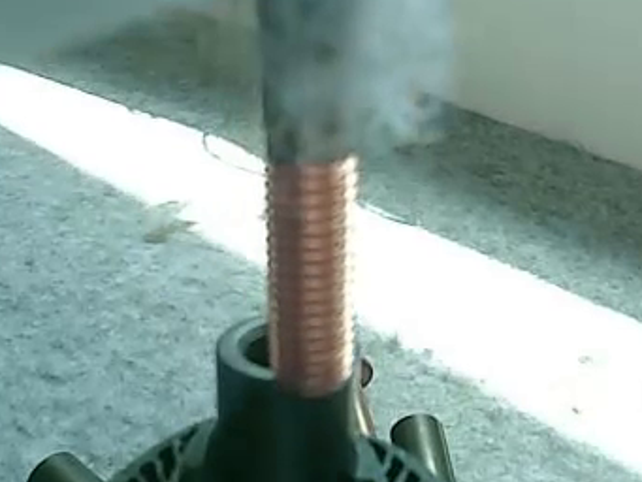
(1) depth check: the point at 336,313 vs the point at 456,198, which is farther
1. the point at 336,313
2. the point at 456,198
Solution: 2
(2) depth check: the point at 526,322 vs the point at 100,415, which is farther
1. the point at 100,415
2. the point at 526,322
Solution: 2
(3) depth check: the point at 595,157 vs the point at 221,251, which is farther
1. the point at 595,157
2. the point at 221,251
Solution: 1
